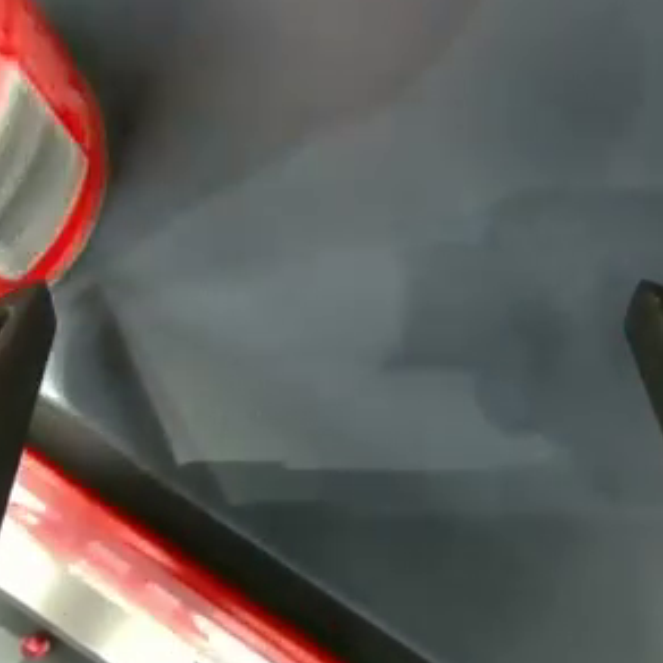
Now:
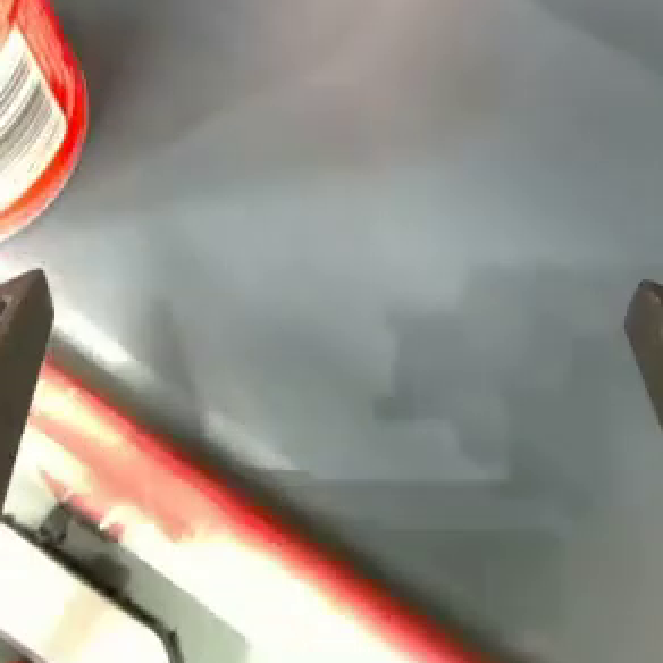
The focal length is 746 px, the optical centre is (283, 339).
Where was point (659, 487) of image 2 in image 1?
out of view
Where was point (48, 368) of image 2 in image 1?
out of view
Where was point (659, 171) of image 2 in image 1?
out of view
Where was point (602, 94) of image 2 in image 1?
out of view
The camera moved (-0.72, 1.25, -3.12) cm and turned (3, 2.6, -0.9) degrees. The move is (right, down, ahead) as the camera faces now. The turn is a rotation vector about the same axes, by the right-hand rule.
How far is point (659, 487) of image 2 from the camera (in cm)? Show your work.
Same point in image 1: out of view, so can't triangulate
Depth ≈ 16.1 cm
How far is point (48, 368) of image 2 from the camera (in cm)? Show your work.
Same point in image 1: out of view, so can't triangulate
Depth ≈ 15.6 cm
